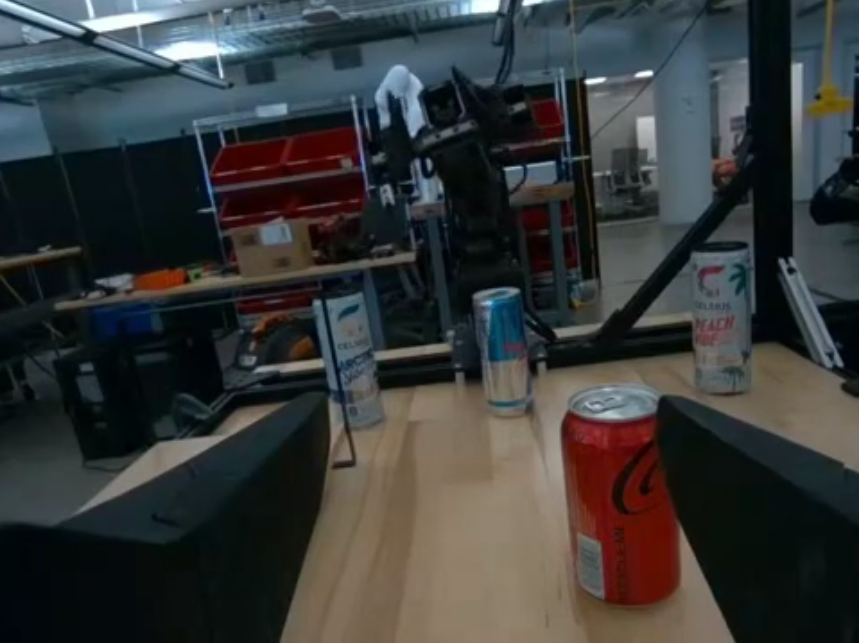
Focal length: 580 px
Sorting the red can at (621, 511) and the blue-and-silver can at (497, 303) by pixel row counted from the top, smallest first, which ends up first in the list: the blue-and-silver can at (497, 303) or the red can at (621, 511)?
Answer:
the blue-and-silver can
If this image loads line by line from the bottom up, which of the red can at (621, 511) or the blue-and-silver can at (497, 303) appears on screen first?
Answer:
the red can
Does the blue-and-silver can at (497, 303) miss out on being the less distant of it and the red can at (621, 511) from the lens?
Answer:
yes
